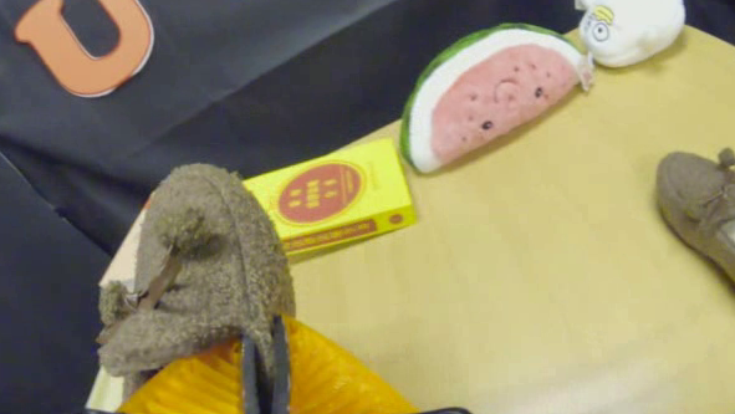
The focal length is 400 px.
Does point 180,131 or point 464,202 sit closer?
point 464,202

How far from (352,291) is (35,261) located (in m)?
0.84

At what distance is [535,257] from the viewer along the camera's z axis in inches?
16.34

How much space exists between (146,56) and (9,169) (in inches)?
21.21

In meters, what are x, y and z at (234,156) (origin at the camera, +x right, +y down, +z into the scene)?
(-0.295, -0.127, 0.852)

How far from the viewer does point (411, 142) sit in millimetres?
575

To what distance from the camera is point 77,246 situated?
877 millimetres

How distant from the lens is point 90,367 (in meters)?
0.81

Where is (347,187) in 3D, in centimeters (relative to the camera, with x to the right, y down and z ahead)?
(-2.8, -3.2, 57.0)

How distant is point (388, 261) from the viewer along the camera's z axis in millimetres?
515

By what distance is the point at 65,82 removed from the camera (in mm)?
667

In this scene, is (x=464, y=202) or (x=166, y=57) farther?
(x=166, y=57)

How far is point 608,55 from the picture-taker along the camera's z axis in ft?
1.66

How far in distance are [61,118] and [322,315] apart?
0.79m

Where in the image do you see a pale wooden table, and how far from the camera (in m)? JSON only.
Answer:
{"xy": [570, 308], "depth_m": 0.347}

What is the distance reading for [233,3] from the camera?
63.8 cm

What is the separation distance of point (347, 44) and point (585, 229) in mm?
586

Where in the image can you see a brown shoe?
[203, 270]

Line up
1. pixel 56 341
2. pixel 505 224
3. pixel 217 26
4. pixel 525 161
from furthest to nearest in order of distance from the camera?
pixel 56 341 → pixel 217 26 → pixel 525 161 → pixel 505 224
